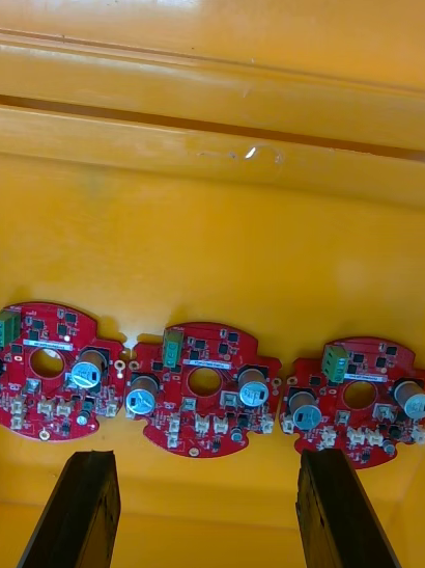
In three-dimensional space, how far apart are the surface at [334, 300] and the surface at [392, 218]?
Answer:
5.2 cm.
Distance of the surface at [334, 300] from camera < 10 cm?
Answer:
No.
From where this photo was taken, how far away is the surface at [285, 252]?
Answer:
21.3 cm.
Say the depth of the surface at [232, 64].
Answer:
17.4 cm.
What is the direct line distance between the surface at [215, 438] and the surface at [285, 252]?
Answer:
12.3 cm.
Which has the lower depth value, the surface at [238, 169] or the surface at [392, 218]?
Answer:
The surface at [238, 169].
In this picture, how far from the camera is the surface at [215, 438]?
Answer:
25.3 cm.
